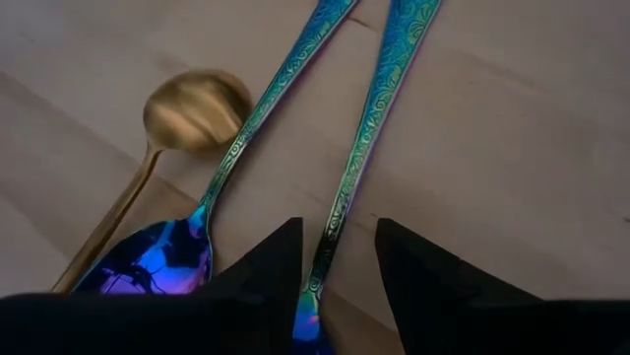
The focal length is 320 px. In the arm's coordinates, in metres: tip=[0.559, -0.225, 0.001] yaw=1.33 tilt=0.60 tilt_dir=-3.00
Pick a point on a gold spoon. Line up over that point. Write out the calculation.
Gold spoon: at (188, 113)
Going straight down, the gripper lands at: (346, 236)
Offset right in the picture ≈ -0.051 m
Offset up in the picture ≈ 0.042 m
Picture right, in the arm's axes = (cos(yaw), sin(yaw)) = (cos(1.33), sin(1.33)) = (0.238, 0.971)
Picture up, in the arm's axes = (-sin(yaw), cos(yaw)) = (-0.971, 0.238)
Move = offset right · picture right + offset up · picture up = -0.051 · (0.238, 0.971) + 0.042 · (-0.971, 0.238) = (-0.053, -0.040) m
New position = tip + move = (0.559, -0.225) + (-0.053, -0.040) = (0.506, -0.265) m
Distance to move = √((-0.053)² + (-0.040)²) = 0.066 m
Lined up before moving (within 0.02 m)? 0.066 ≥ 0.02, so no
